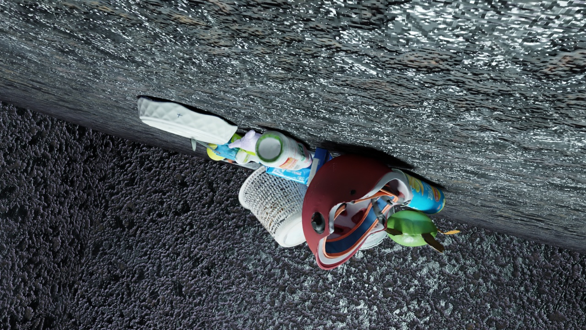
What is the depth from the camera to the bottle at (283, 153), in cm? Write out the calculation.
Opposite edges: (255, 146), (311, 155)
Actual size across the line of sight: about 11.7 cm
Size in pixels = sqrt((311 - 255)^2 + (155 - 146)^2) = 57 px
Focal length: about 420 px
Distance = focal length * actual size / size in pixels = 420 * 11.7 / 57 = 86.2 cm
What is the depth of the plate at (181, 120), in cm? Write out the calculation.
Opposite edges: (137, 105), (232, 136)
Actual size across the line of sight: about 20.5 cm
Size in pixels = sqrt((232 - 137)^2 + (136 - 105)^2) = 100 px
Distance = focal length * actual size / size in pixels = 420 * 20.5 / 100 = 86.1 cm
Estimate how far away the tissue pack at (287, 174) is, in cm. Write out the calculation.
Opposite edges: (265, 172), (309, 171)
Actual size across the line of sight: about 11.9 cm
Size in pixels = sqrt((309 - 265)^2 + (172 - 171)^2) = 44 px
Distance = focal length * actual size / size in pixels = 420 * 11.9 / 44 = 113.6 cm
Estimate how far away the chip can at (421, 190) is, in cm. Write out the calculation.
Opposite edges: (404, 174), (444, 194)
Actual size across the line of sight: about 10.1 cm
Size in pixels = sqrt((444 - 404)^2 + (194 - 174)^2) = 45 px
Distance = focal length * actual size / size in pixels = 420 * 10.1 / 45 = 94.3 cm
